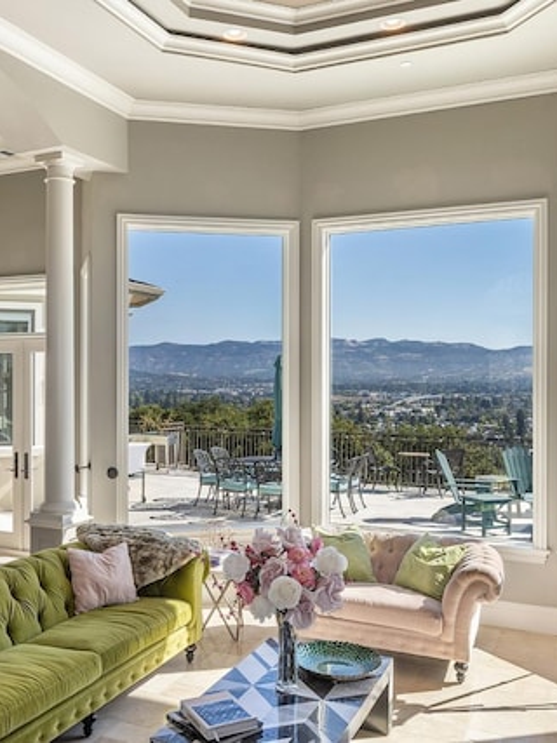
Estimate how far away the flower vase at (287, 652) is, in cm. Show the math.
Edge pixels: (287, 612), (287, 693)
Physical size ≈ 34.3 cm
Apparent size = 693 - 612 = 81 px
Focal length ≈ 800 px
Distance from the camera = focal length · physical size / apparent size = 800 · 34.3 / 81 = 338.8 cm
